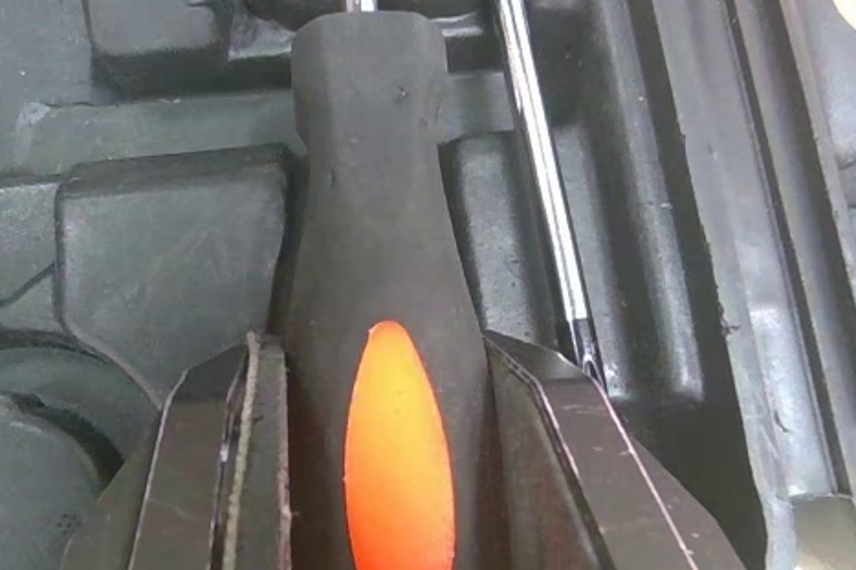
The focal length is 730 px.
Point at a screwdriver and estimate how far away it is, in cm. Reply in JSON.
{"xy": [398, 451], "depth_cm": 7.4}
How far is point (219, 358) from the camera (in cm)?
8.6
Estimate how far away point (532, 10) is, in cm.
11.9
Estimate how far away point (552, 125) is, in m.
0.117
